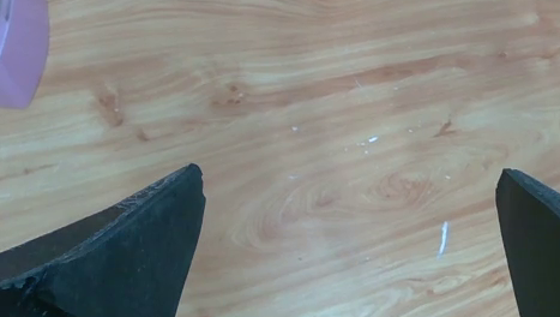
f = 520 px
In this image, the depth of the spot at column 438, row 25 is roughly 48 cm.
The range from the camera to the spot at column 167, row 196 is 13 cm.
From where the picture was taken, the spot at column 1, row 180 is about 37 cm away.
